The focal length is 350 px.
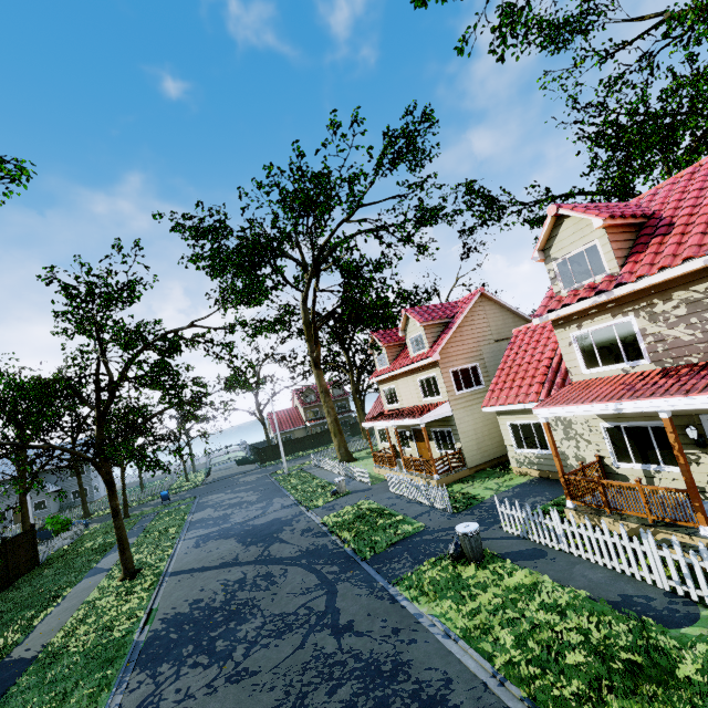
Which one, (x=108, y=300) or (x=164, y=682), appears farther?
(x=108, y=300)

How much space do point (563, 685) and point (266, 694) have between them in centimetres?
555

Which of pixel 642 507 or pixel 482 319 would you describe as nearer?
pixel 642 507

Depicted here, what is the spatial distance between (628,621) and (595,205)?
36.0 ft

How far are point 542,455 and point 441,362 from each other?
6.41 metres

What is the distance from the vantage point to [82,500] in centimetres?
3878

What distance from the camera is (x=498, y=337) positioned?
67.3 feet

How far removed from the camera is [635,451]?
10547mm

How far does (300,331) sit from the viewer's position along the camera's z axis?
153 ft

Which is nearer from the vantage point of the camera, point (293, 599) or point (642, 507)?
point (642, 507)

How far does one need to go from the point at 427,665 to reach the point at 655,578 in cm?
502

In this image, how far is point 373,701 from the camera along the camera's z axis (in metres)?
6.33

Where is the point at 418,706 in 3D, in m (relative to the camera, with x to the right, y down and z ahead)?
(1.10, 5.99, 6.02)

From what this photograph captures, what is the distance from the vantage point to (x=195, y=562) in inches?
628

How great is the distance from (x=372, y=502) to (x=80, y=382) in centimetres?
1587

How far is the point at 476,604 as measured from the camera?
8125 mm

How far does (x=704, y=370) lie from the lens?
8.23 metres

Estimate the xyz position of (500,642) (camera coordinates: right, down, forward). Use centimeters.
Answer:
(285, 560, 688)

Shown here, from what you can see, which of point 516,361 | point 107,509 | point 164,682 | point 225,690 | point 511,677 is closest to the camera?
point 511,677

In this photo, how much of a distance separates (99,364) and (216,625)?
37.1 feet

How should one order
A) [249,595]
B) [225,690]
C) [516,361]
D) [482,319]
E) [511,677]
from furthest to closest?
1. [482,319]
2. [516,361]
3. [249,595]
4. [225,690]
5. [511,677]

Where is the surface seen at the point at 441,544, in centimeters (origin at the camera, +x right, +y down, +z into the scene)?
(285, 618, 1147)

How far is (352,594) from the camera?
32.9 feet
